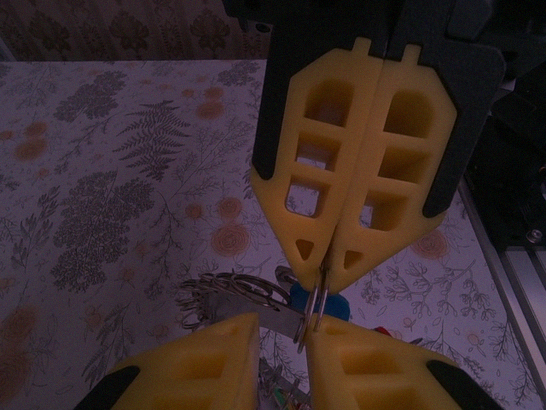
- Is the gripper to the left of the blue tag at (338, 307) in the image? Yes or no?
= Yes.
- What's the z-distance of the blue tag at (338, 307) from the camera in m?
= 0.112
